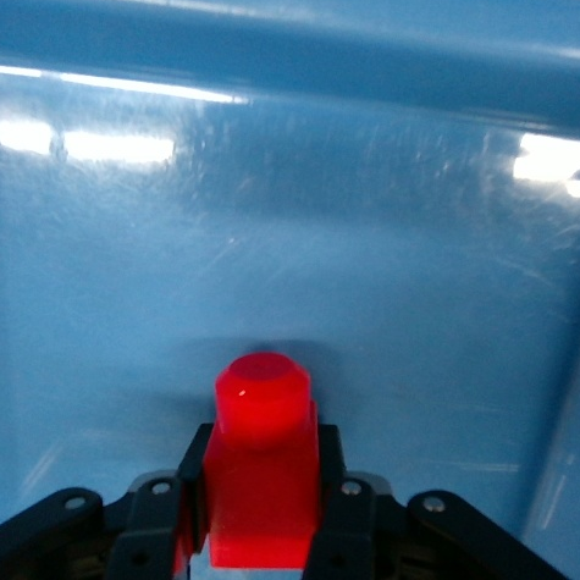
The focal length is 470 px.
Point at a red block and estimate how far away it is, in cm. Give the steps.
Location: (261, 464)
Opposite edges: (204, 462), (317, 459)
Apparent size = sqrt((317 - 204)^2 + (462 - 459)^2) = 113 px
True size ≈ 3.1 cm
Depth = focal length * true size / apparent size = 470 * 3.1 / 113 = 12.9 cm
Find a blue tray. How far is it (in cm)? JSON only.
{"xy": [413, 194], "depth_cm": 13.8}
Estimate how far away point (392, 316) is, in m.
0.15
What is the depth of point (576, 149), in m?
0.14
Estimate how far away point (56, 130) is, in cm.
13.3
